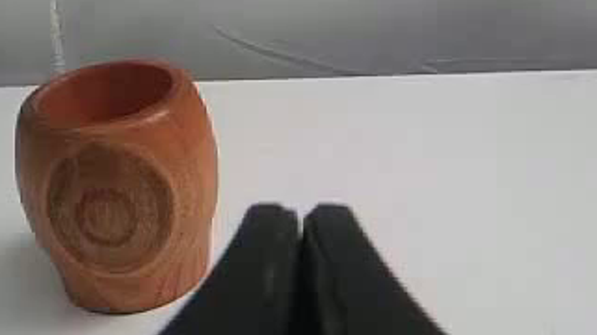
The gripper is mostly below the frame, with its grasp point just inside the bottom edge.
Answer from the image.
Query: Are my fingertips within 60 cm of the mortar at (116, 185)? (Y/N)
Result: Y
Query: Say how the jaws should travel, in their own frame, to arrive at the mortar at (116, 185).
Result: 8.2 cm left; 14.0 cm down; 30.1 cm forward
